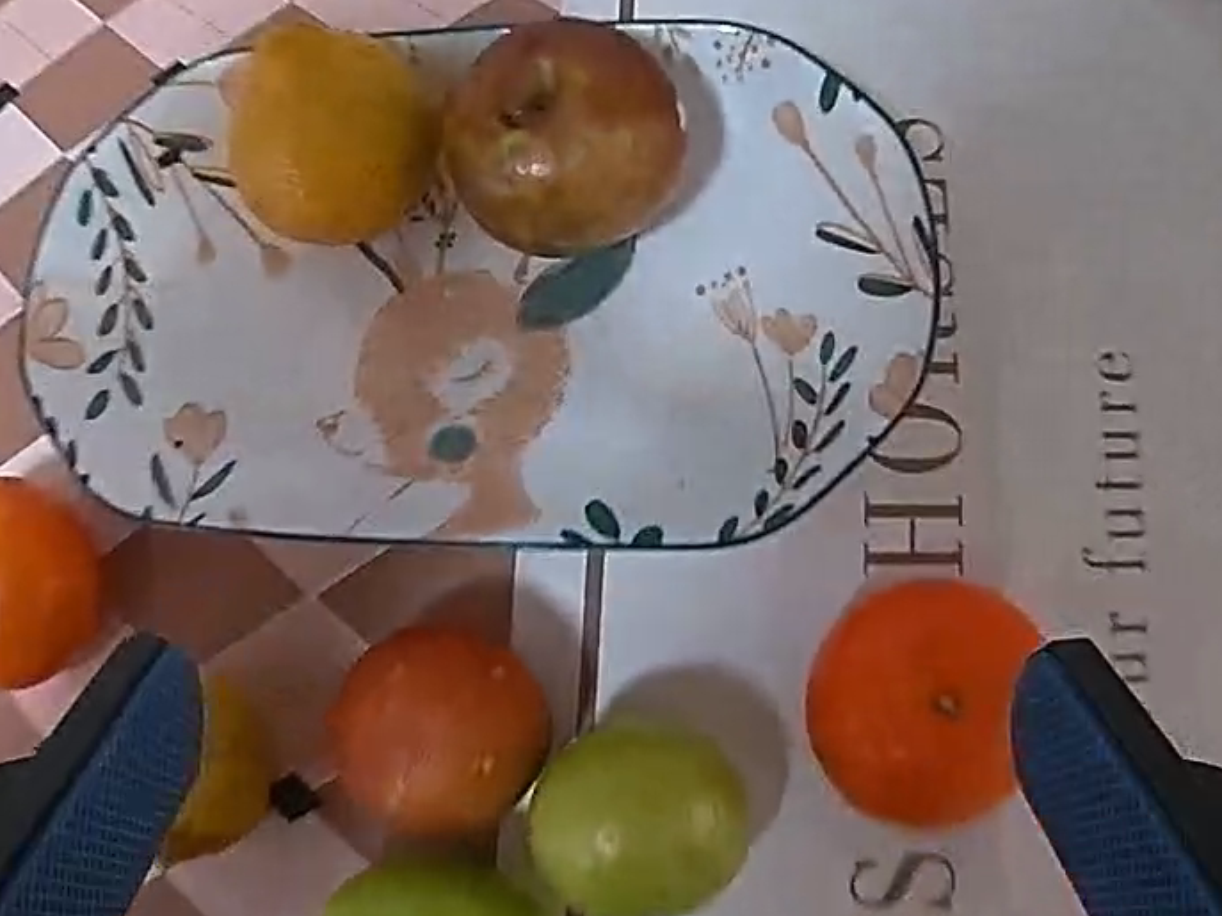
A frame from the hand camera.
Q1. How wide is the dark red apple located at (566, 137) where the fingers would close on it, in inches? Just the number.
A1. 2.5

